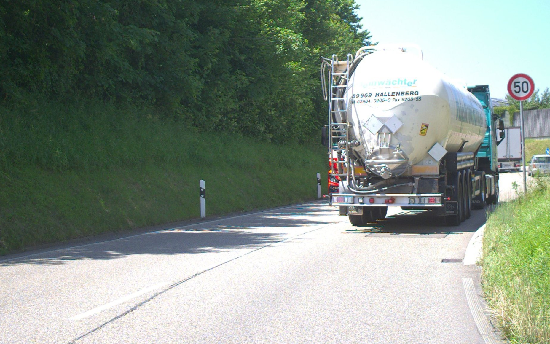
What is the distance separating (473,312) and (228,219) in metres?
16.5

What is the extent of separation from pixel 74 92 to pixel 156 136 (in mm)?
2961

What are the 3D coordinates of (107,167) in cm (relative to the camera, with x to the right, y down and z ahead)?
(-421, -11, 2557)

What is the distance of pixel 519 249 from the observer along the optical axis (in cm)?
1357

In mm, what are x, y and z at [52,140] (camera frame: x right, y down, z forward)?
(-5271, -742, 24078)

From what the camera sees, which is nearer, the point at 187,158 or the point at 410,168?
the point at 410,168

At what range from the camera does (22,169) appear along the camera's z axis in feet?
70.5

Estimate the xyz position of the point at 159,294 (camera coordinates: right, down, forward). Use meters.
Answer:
(-1.30, 1.37, 11.45)

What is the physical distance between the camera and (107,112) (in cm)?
2991

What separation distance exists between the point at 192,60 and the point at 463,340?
26.9m

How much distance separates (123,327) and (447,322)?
3.04 meters

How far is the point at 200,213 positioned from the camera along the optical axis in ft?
92.2

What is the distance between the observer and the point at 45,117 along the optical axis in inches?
1012

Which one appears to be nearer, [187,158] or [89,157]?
[89,157]

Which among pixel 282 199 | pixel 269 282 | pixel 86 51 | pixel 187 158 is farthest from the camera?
pixel 282 199

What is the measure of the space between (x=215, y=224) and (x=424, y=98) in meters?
6.96

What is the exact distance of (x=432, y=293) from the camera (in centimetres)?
1177

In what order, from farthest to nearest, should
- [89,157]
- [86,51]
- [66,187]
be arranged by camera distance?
1. [86,51]
2. [89,157]
3. [66,187]

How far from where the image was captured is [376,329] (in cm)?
930

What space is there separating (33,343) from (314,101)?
39.9 m

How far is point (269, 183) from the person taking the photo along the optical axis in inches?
1472

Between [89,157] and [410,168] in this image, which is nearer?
[410,168]

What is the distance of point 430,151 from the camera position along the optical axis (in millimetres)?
20632
